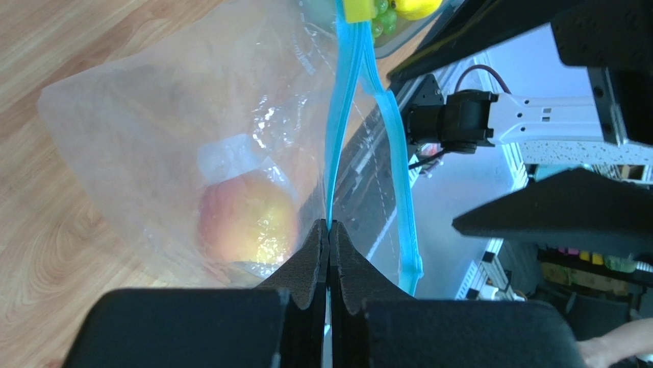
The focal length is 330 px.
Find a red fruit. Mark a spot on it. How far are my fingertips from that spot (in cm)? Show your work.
Where the fingertips would meet: pixel (329, 229), depth ~ 14.9 cm
Red fruit: pixel (248, 212), depth ~ 36.9 cm
Ahead = object depth - fingertip depth = 36.9 - 14.9 = 22.0 cm
Right of the fingertips ~ -9.2 cm
Down from the fingertips ~ 1.0 cm
Distance = sqrt(ahead**2 + right**2 + down**2) = sqrt(22.0**2 + (-9.2)**2 + 1.0**2) = 23.9 cm
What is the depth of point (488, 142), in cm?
44.9
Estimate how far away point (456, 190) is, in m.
0.716
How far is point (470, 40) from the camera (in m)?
0.129
